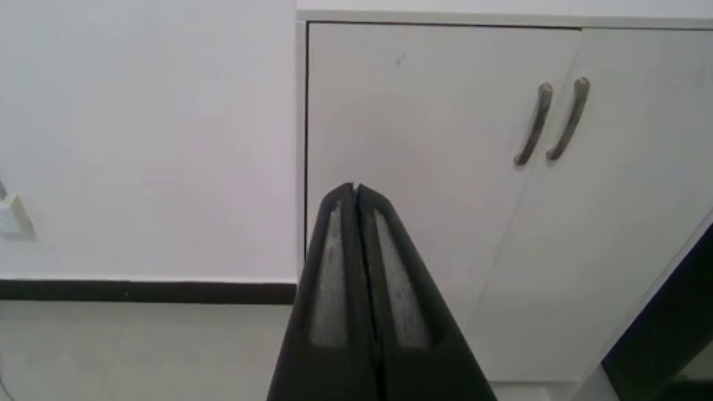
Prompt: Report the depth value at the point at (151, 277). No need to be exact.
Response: It's about 87 centimetres away.

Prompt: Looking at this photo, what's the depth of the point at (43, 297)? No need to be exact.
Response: It's about 88 centimetres away.

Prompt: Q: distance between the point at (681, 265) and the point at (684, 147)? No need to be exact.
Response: roughly 32 centimetres

